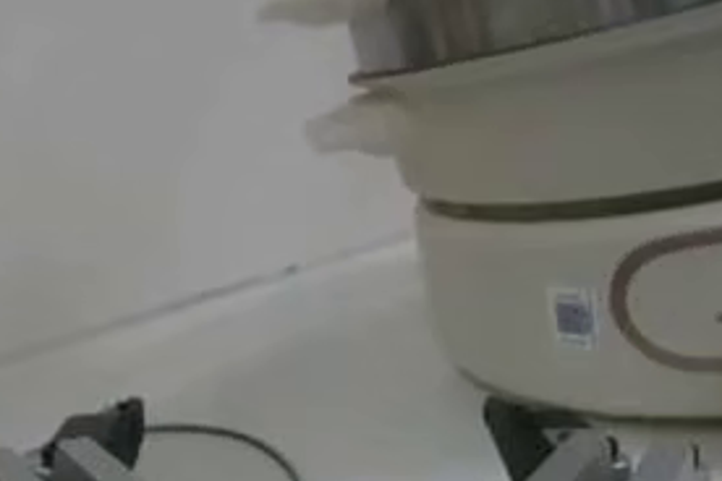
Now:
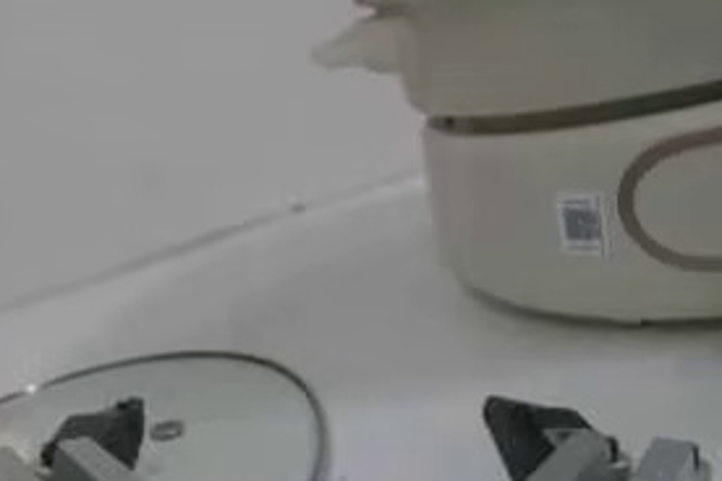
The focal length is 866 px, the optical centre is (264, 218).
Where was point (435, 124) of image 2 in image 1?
[429, 205]
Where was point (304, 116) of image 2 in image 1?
[298, 180]
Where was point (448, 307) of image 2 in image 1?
[440, 388]
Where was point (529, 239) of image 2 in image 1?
[522, 329]
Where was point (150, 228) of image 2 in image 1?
[141, 289]
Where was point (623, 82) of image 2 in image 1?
[617, 179]
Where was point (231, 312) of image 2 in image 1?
[220, 382]
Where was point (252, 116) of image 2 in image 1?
[246, 179]
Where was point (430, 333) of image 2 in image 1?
[421, 416]
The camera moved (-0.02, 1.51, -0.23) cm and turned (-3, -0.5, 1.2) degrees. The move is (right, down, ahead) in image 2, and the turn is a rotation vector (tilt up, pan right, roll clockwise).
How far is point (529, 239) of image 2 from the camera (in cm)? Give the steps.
Match in image 1: (522, 329)
Lens distortion: small
Corrected for the turn = (522, 329) rotated by (3, 0.5, -1.2) degrees = (531, 278)
Shift in y = 278 − 239 = 39 px
Pixels from centre = 278 − 218 = 60 px
Depth = (focal length × move down − pixels from centre × move ahead) ÷ shift = (866 × 1.51 − 60 × (-0.23)) ÷ 39 = (1307.66 − (-13.8)) ÷ 39 = 1321.46 ÷ 39 = 33.9 cm
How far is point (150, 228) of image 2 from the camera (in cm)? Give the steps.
Match in image 1: (141, 289)
Lens distortion: small
Corrected for the turn = (141, 289) rotated by (3, 0.5, -1.2) degrees = (150, 246)
Shift in y = 246 − 228 = 18 px
Pixels from centre = 246 − 218 = 28 px
Depth = (focal length × move down − pixels from centre × move ahead) ÷ shift = (866 × 1.51 − 28 × (-0.23)) ÷ 18 = (1307.66 − (-6.44)) ÷ 18 = 1314.1 ÷ 18 = 73.0 cm
